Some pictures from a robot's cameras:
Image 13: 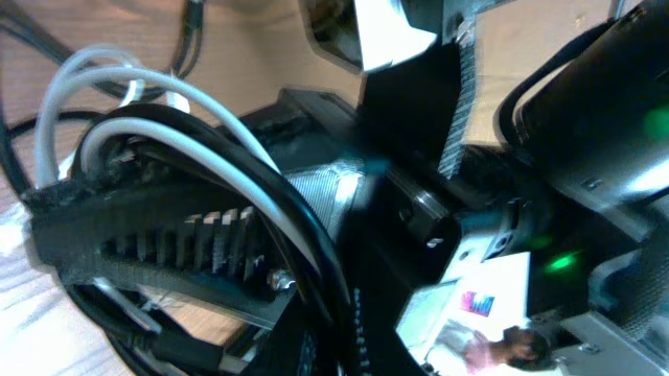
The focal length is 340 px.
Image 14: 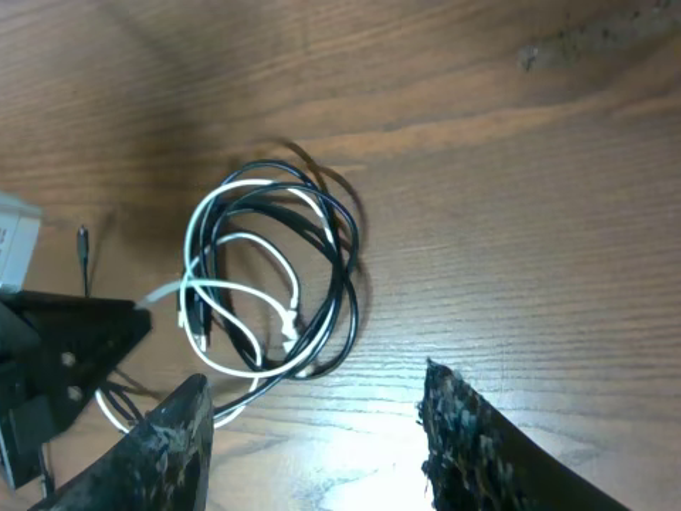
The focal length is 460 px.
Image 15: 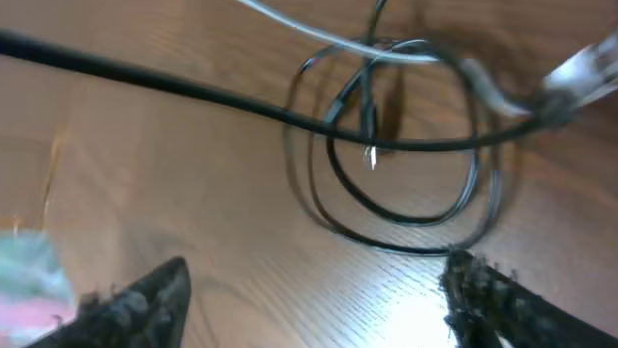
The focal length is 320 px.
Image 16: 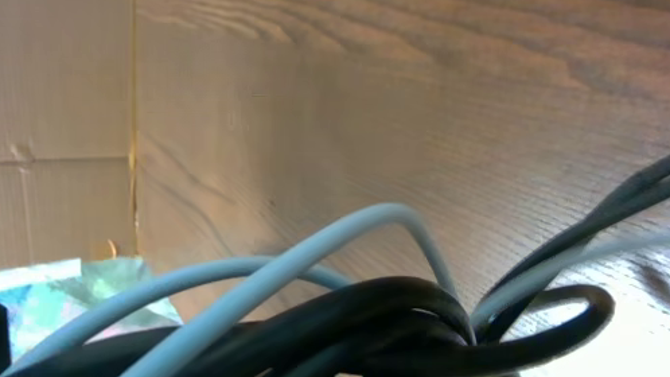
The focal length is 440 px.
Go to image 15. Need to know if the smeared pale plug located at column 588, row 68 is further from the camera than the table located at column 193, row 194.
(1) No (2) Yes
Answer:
1
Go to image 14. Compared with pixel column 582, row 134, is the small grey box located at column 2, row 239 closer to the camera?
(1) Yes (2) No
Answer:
1
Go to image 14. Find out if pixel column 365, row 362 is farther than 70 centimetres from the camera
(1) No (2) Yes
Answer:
1
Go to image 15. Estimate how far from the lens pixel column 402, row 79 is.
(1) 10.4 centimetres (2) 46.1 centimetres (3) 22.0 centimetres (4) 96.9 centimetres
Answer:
3
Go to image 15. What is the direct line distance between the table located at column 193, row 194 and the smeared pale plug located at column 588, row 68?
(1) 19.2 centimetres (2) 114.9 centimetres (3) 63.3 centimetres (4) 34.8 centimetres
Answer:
4
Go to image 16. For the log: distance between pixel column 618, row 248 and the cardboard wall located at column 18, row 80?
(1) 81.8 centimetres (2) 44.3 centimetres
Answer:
1
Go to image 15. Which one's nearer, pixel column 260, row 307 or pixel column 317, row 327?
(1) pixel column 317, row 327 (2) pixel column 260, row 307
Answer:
1
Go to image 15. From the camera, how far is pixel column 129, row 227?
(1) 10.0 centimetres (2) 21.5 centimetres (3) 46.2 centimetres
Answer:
3
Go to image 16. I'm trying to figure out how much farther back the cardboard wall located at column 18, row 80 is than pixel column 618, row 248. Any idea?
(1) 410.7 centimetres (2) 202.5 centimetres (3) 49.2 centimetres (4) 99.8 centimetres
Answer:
3
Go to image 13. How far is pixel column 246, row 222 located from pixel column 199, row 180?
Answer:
1.7 centimetres
